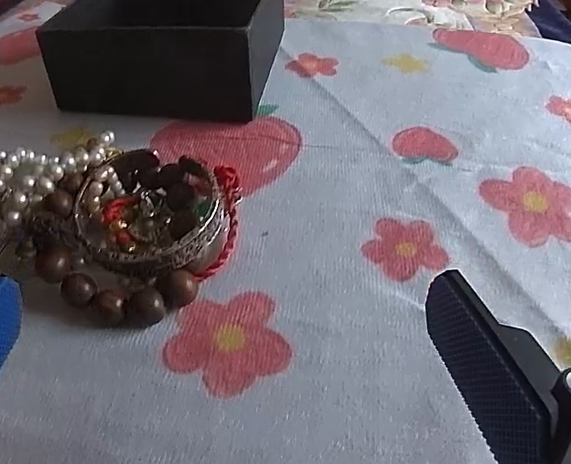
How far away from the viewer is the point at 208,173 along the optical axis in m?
0.204

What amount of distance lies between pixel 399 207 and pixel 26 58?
0.312 m

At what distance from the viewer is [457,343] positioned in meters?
0.098

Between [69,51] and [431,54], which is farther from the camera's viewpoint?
[431,54]

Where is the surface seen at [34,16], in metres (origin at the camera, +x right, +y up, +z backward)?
(-0.596, 0.498, -0.986)

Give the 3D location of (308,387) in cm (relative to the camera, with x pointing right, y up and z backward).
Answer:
(0.9, -5.2, -16.1)

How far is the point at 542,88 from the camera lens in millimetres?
295

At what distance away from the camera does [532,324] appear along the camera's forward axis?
0.174 m

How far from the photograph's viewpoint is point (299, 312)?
18.2 centimetres

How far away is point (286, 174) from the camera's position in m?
0.237

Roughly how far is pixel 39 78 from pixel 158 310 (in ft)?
0.782

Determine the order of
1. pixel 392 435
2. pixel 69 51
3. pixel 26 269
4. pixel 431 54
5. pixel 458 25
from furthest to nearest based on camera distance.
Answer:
pixel 458 25 > pixel 431 54 > pixel 69 51 > pixel 26 269 > pixel 392 435

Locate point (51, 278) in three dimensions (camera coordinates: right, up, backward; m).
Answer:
(-0.087, -0.020, -0.171)

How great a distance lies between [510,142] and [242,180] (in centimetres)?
14.9

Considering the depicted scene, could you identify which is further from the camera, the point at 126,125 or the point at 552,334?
the point at 126,125

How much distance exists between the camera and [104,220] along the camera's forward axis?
7.62 inches

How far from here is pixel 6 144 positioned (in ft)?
0.845

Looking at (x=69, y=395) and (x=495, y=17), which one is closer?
(x=69, y=395)

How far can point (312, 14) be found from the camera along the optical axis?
1076 mm

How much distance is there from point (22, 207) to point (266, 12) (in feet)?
0.584

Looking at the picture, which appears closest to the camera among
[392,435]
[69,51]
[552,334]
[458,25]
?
[392,435]

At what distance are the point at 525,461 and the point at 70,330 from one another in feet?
0.520

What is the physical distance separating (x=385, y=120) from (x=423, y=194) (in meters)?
0.063
